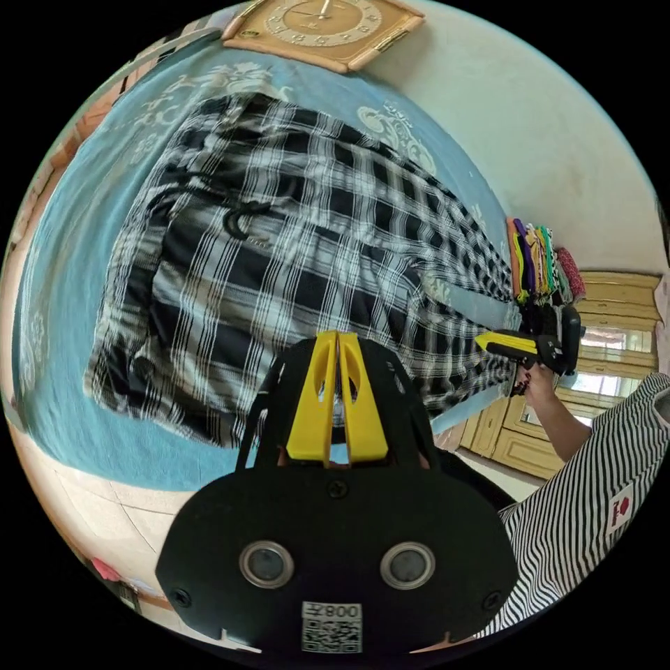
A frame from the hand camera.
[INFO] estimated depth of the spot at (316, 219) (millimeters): 222
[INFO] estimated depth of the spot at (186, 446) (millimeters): 164
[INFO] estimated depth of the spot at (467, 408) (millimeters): 497
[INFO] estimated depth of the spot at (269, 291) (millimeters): 202
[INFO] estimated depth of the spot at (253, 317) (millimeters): 198
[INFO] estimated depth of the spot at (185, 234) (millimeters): 143
